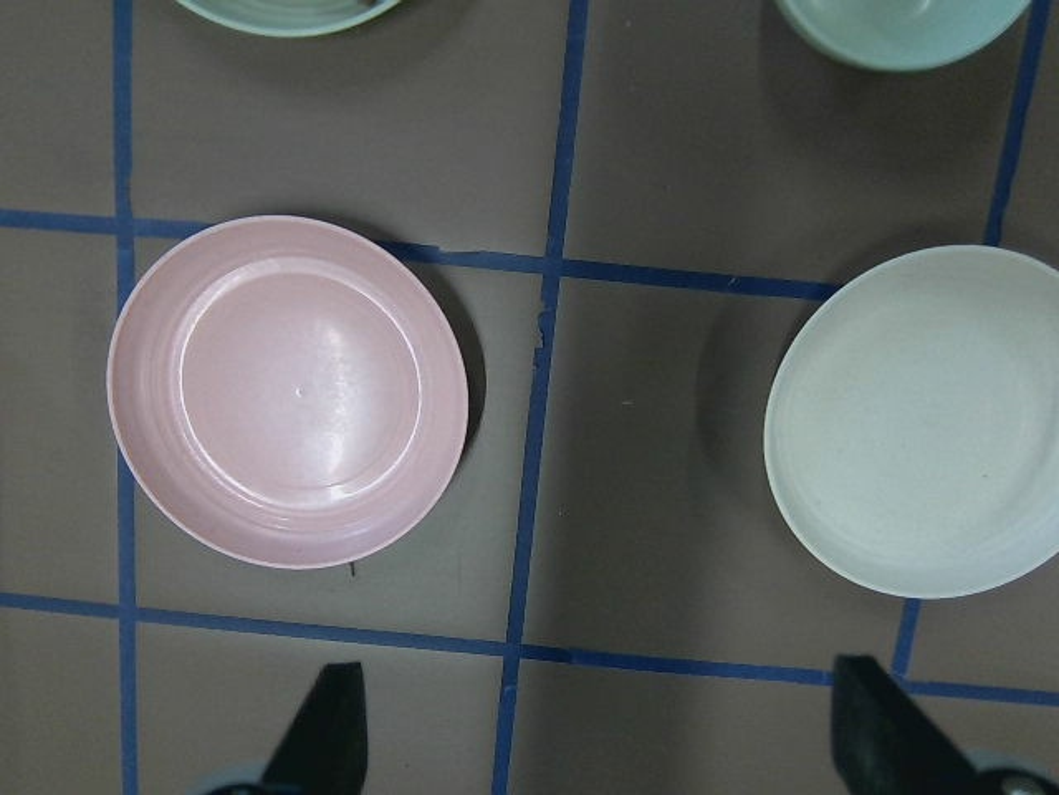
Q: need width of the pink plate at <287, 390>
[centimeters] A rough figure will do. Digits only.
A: 20
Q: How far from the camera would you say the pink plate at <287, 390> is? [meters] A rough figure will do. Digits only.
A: 0.45
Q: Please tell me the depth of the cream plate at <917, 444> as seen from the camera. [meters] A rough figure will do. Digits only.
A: 0.45
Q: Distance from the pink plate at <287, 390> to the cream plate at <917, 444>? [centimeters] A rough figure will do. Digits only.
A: 37
